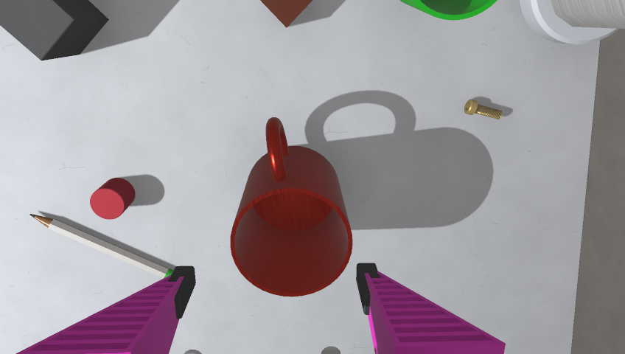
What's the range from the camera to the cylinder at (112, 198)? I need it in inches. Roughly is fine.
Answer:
14 in
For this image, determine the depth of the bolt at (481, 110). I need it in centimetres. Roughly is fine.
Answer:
36 cm
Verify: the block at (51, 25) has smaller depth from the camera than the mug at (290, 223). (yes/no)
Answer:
yes
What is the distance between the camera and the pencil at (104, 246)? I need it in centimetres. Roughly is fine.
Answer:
39 cm
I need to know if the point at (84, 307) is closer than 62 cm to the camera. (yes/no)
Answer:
yes
